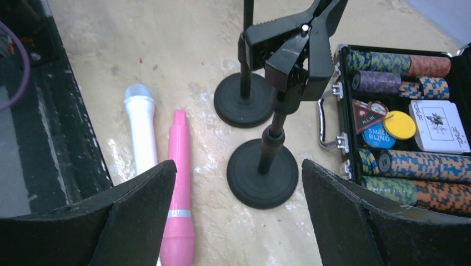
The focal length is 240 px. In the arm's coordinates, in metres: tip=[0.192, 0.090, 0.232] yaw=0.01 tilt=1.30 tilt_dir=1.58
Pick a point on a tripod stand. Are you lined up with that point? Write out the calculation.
Tripod stand: at (288, 40)
Going straight down, the gripper lands at: (236, 227)
Offset right in the picture ≈ 0.027 m
Offset up in the picture ≈ 0.060 m
Picture right, in the arm's axes = (cos(yaw), sin(yaw)) = (cos(0.01), sin(0.01)) = (1.000, 0.010)
Picture up, in the arm's axes = (-sin(yaw), cos(yaw)) = (-0.010, 1.000)
Move = offset right * picture right + offset up * picture up = 0.027 * (1.000, 0.010) + 0.060 * (-0.010, 1.000) = (0.026, 0.060) m
New position = tip + move = (0.192, 0.090) + (0.026, 0.060) = (0.218, 0.150) m
Length of the move = sqrt(0.026^2 + 0.060^2) = 0.065 m
Lined up (within 0.02 m)? 0.065 >= 0.02, so no
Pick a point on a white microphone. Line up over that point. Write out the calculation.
White microphone: at (139, 105)
Going straight down, the gripper lands at: (236, 227)
Offset right in the picture ≈ -0.152 m
Offset up in the picture ≈ 0.173 m
Picture right, in the arm's axes = (cos(yaw), sin(yaw)) = (cos(0.01), sin(0.01)) = (1.000, 0.010)
Picture up, in the arm's axes = (-sin(yaw), cos(yaw)) = (-0.010, 1.000)
Move = offset right * picture right + offset up * picture up = -0.152 * (1.000, 0.010) + 0.173 * (-0.010, 1.000) = (-0.154, 0.171) m
New position = tip + move = (0.192, 0.090) + (-0.154, 0.171) = (0.038, 0.261) m
Length of the move = sqrt((-0.154)^2 + 0.171^2) = 0.230 m
Lined up before the move (within 0.02 m)? 0.230 >= 0.02, so no
